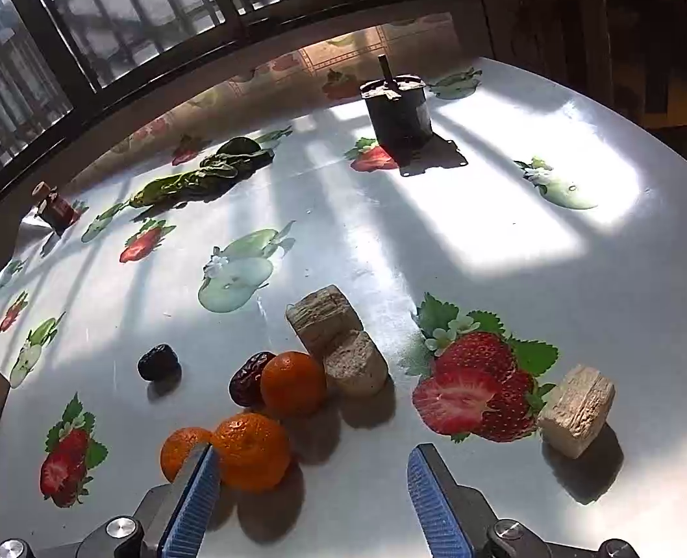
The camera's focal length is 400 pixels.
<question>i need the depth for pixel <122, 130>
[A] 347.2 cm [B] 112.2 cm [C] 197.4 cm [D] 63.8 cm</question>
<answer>B</answer>
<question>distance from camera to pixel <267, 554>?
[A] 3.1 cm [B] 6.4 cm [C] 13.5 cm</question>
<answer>C</answer>
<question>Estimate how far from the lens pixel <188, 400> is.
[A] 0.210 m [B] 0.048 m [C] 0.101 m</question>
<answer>A</answer>
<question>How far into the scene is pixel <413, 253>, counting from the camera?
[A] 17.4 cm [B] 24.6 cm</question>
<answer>B</answer>
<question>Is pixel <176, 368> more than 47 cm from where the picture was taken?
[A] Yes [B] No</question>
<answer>B</answer>
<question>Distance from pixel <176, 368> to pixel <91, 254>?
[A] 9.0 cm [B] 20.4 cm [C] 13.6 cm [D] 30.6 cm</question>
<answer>D</answer>
